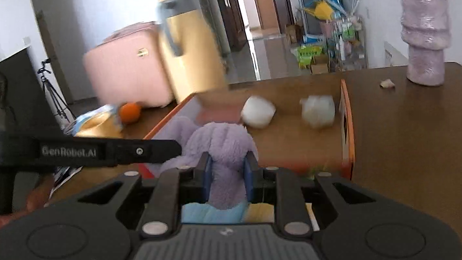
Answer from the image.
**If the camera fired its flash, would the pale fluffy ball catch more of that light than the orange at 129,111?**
yes

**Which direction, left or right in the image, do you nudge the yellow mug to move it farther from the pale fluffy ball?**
left

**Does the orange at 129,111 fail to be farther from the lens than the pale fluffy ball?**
no

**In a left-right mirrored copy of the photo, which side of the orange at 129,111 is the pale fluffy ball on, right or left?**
left

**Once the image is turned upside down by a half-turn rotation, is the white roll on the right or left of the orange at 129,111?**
left

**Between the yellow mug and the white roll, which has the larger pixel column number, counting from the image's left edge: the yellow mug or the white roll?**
the white roll

